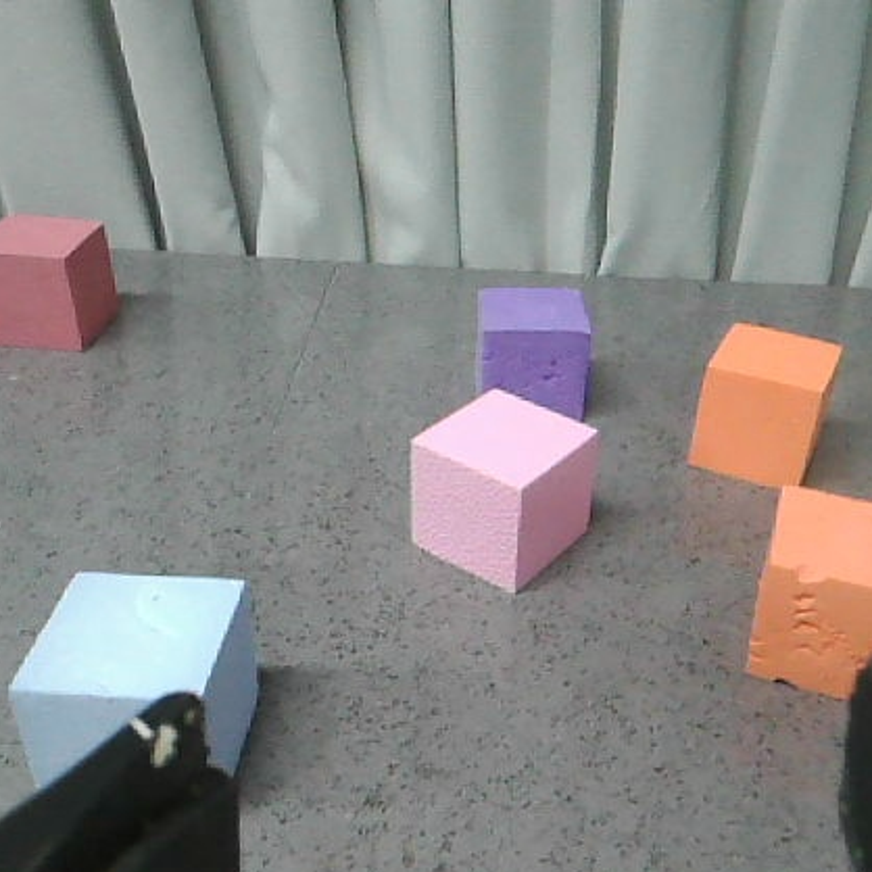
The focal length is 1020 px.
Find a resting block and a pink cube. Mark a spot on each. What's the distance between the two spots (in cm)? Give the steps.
Resting block: at (505, 468), depth ~ 43.8 cm
Pink cube: at (42, 272), depth ~ 59.2 cm
Difference in the image plane ~ 28.9 cm
Depth difference = 59.2 - 43.8 = 15.4 cm
Distance = sqrt(difference in the image plane**2 + depth difference**2) = sqrt(28.9**2 + 15.4**2) = 32.7 cm
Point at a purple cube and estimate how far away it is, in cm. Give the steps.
Pixel: (533, 353)
Edge pixels: (478, 354), (589, 354)
Size in pixels = 589 - 478 = 111 px
True size ~ 6.0 cm
Depth = focal length * true size / size in pixels = 1020 * 6.0 / 111 = 55.1 cm
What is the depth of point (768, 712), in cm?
40.8
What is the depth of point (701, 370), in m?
0.65
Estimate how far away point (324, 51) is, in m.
0.68
